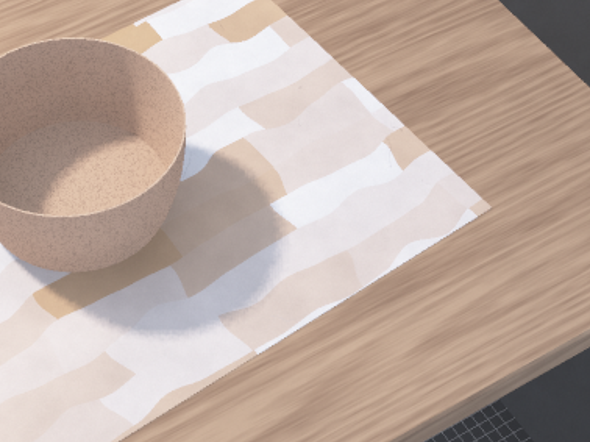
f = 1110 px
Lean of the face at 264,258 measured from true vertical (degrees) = 90
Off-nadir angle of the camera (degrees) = 37
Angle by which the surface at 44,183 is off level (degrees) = 0
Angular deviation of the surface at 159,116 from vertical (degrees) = 8
